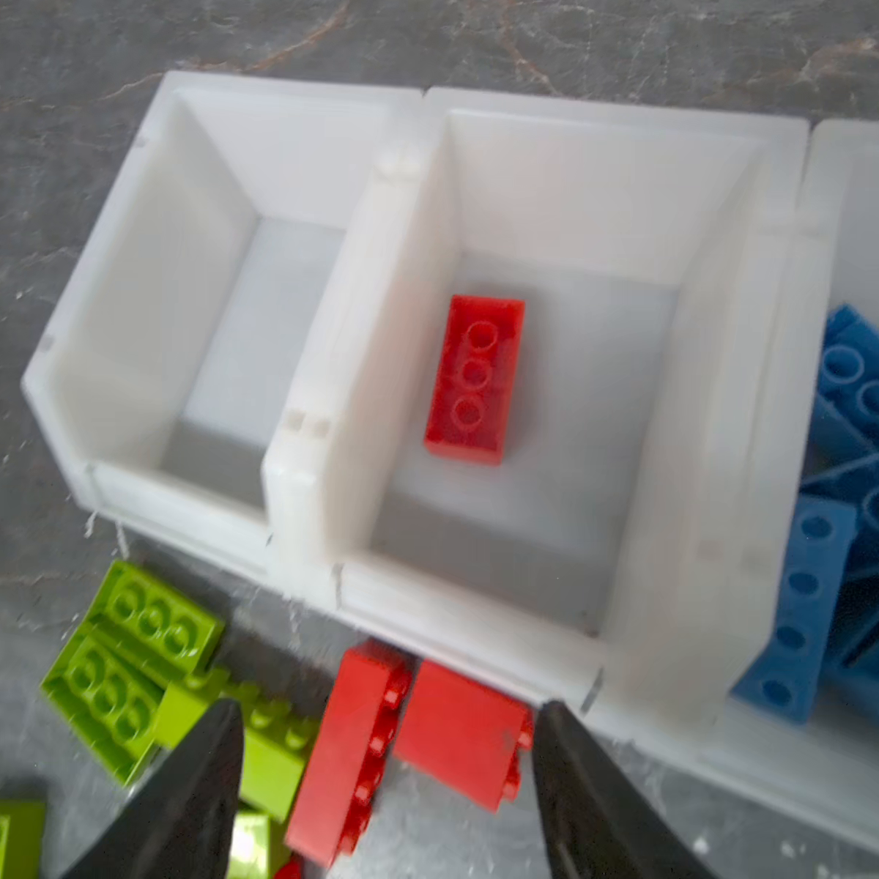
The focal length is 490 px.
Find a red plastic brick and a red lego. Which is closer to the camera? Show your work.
Red plastic brick: at (466, 431), depth ≈ 20.1 cm
Red lego: at (466, 730), depth ≈ 16.7 cm
Depths: 16.7 < 20.1
Answer: red lego
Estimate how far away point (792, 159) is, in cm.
14.1
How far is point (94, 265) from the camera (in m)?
0.194
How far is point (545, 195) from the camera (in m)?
0.191
